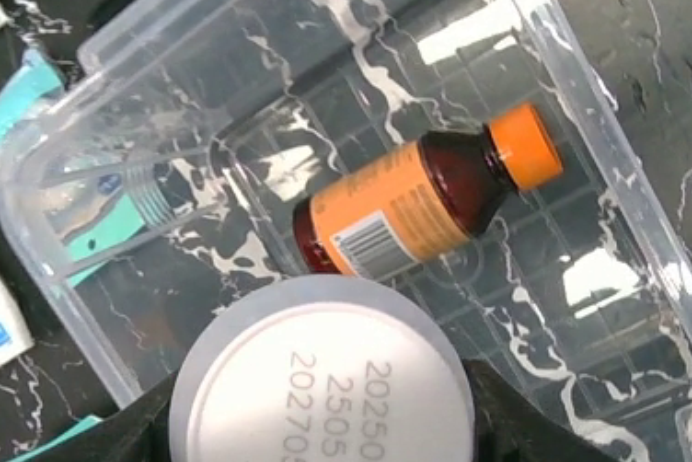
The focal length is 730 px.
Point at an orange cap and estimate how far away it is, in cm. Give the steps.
Pixel: (518, 133)
Edges: (508, 113), (543, 182)
Span in the image = sqrt((543 - 508)^2 + (182 - 113)^2) = 77 px
Actual span ≈ 2.7 cm
Depth = focal length * actual span / span in the image = 730 * 2.7 / 77 = 25.6 cm
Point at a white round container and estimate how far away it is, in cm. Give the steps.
Pixel: (322, 405)
Edges: (170, 431), (472, 431)
Span in the image = 472 - 170 = 302 px
Actual span ≈ 4.4 cm
Depth = focal length * actual span / span in the image = 730 * 4.4 / 302 = 10.6 cm
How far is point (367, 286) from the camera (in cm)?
11.2
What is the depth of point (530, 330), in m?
0.31
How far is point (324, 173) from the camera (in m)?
0.31
